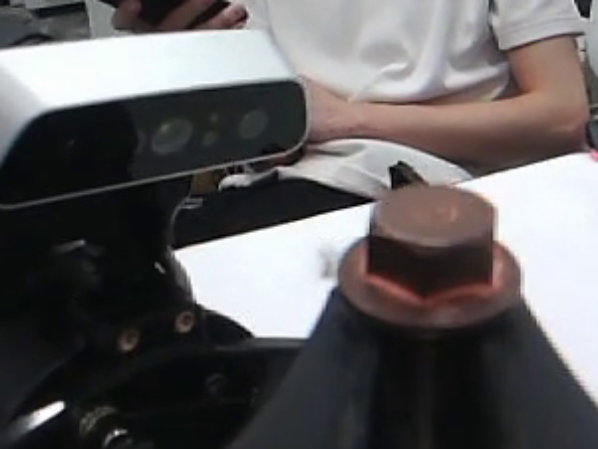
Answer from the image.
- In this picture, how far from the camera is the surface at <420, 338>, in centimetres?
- 10.1cm
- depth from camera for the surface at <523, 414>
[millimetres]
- 89mm
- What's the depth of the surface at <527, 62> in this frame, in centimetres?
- 111.1cm
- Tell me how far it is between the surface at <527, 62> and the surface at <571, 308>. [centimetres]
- 63.3cm
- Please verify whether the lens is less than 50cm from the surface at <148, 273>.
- yes
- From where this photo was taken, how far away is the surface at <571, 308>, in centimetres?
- 53.5cm
